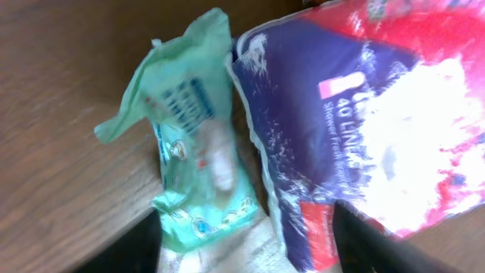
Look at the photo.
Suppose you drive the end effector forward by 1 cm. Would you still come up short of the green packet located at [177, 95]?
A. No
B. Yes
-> B
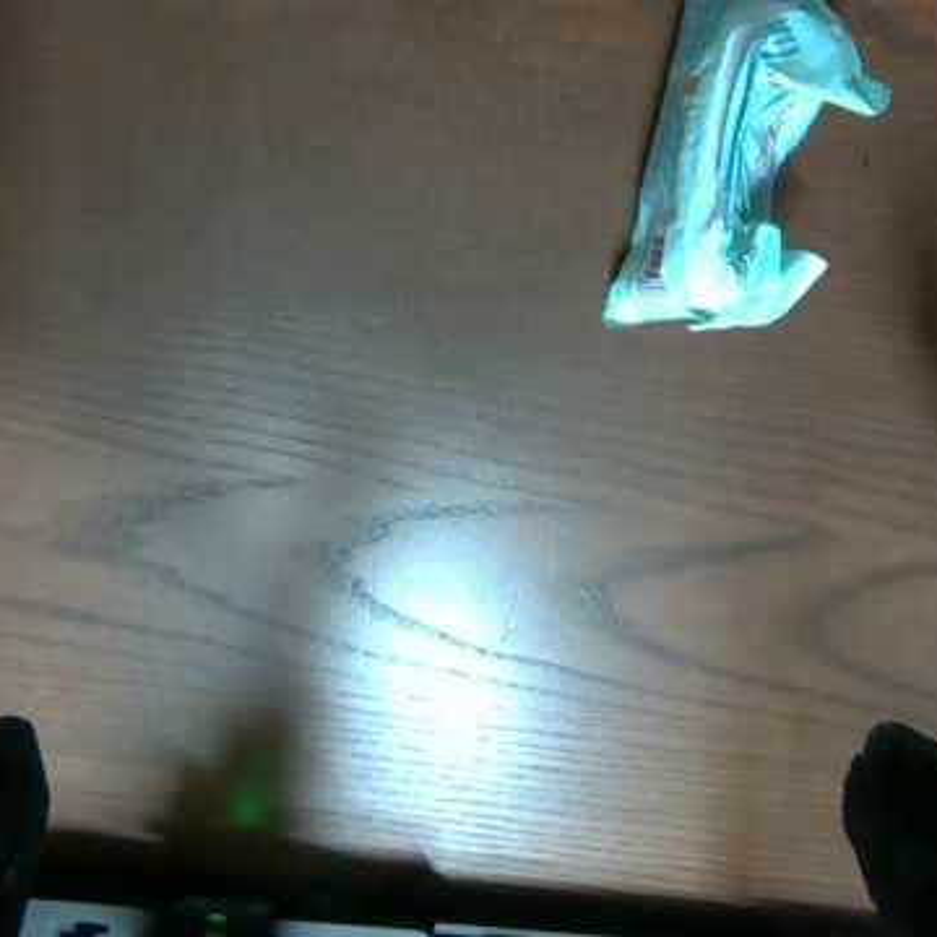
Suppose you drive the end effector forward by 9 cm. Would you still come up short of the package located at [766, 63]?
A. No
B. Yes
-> B
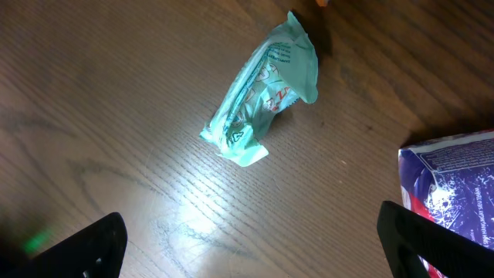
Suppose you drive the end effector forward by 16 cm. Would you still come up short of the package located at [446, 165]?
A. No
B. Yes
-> A
